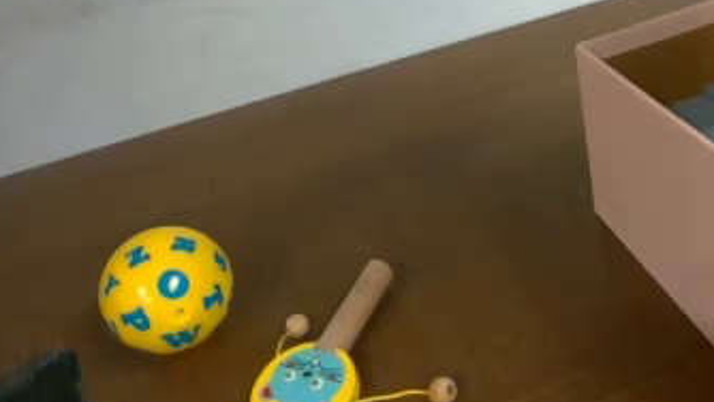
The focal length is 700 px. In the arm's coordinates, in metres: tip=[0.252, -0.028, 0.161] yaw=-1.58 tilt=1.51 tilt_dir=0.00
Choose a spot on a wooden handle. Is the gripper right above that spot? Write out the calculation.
Wooden handle: pixel (364, 296)
Where the gripper would land: below the image
Error right in the image: about -0.065 m
Error up in the image: about 0.198 m
Image right, in the arm's axes = (cos(yaw), sin(yaw)) = (cos(-1.58), sin(-1.58)) = (-0.009, -1.000)
Image up, in the arm's axes = (-sin(yaw), cos(yaw)) = (1.000, -0.009)
Move = error right * image right + error up * image up = -0.065 * (-0.009, -1.000) + 0.198 * (1.000, -0.009) = (0.199, 0.063) m
New position = tip + move = (0.252, -0.028) + (0.199, 0.063) = (0.451, 0.035) m
Distance to move = sqrt(0.199^2 + 0.063^2) = 0.209 m
Lined up (within 0.02 m)? 0.209 >= 0.02, so no
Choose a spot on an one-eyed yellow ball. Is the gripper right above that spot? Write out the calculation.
One-eyed yellow ball: pixel (169, 272)
Where the gripper would land: below the image
Error right in the image: about -0.150 m
Error up in the image: about 0.190 m
Image right, in the arm's axes = (cos(yaw), sin(yaw)) = (cos(-1.58), sin(-1.58)) = (-0.009, -1.000)
Image up, in the arm's axes = (-sin(yaw), cos(yaw)) = (1.000, -0.009)
Move = error right * image right + error up * image up = -0.150 * (-0.009, -1.000) + 0.190 * (1.000, -0.009) = (0.191, 0.148) m
New position = tip + move = (0.252, -0.028) + (0.191, 0.148) = (0.443, 0.120) m
Distance to move = sqrt(0.191^2 + 0.148^2) = 0.242 m
Lined up (within 0.02 m)? 0.242 >= 0.02, so no
